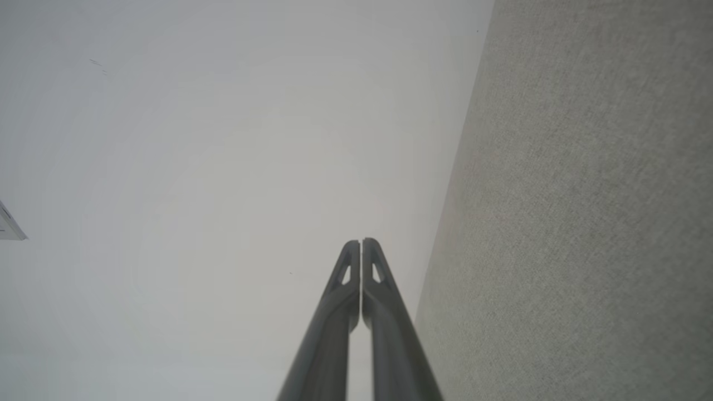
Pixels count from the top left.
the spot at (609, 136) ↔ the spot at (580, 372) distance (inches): 5.5
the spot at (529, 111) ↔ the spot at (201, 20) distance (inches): 19.3
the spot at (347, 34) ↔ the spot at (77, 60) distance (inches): 18.0
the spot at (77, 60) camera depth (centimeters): 43.5
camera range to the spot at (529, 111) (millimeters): 218
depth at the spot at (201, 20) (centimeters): 43.0
